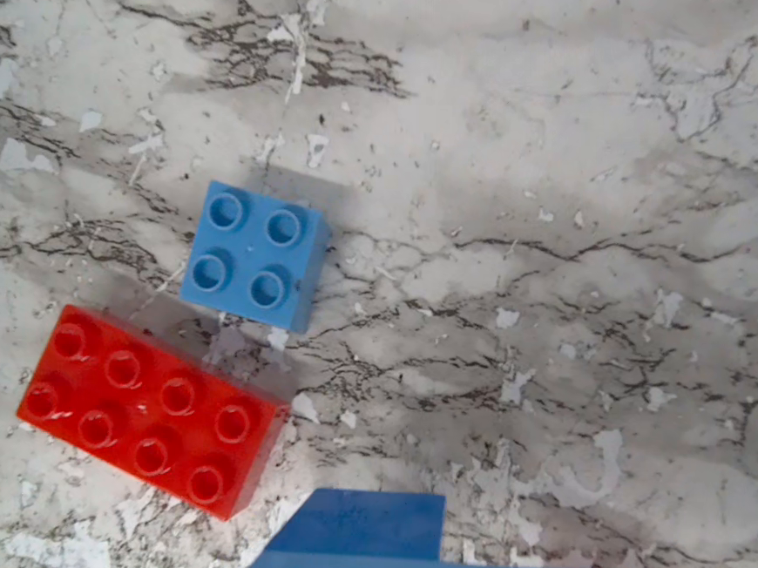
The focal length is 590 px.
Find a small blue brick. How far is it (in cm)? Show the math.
Pixel: (258, 249)
Endpoints: (194, 240), (318, 273)
Span in pixels = √((318 - 194)² + (273 - 240)²) = 128 px
Real span ≈ 3.5 cm
Depth = focal length × real span / span in pixels = 590 × 3.5 / 128 = 16.1 cm
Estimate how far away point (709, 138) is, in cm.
18.0
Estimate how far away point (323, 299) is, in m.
0.18
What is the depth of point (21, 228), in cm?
18.0
